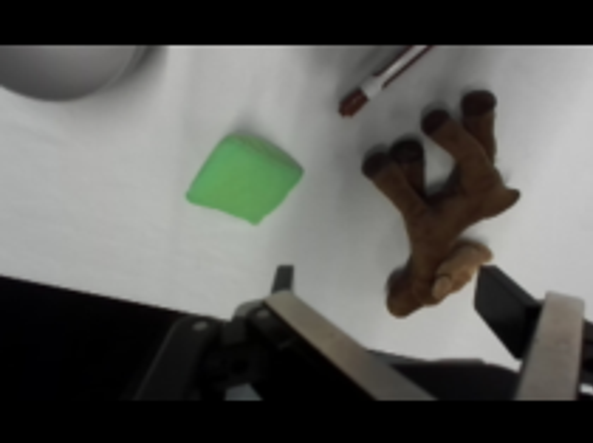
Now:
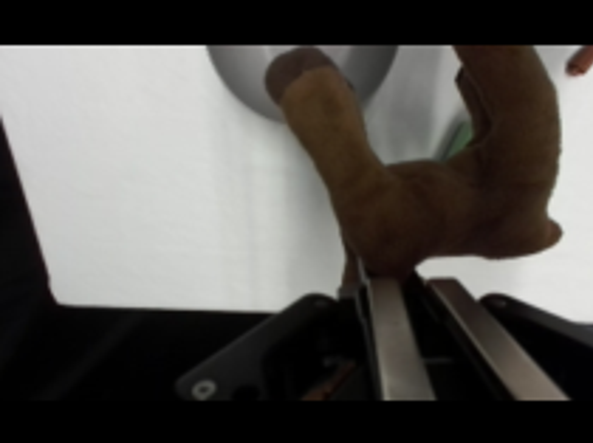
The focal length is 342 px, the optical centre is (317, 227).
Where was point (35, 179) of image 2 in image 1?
out of view
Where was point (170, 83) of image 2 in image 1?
out of view
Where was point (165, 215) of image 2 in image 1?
out of view
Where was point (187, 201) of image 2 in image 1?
out of view
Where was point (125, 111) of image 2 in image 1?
out of view
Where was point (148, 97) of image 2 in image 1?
out of view
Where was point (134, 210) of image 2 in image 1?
out of view
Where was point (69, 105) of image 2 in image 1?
out of view
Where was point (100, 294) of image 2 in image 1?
out of view
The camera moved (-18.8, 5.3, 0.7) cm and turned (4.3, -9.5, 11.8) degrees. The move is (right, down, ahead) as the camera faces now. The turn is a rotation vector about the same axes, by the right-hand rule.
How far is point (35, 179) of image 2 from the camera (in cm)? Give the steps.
In image 1: out of view, so can't triangulate
Estimated depth ≈ 43.2 cm
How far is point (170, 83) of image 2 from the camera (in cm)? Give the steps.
In image 1: out of view, so can't triangulate
Estimated depth ≈ 37.8 cm
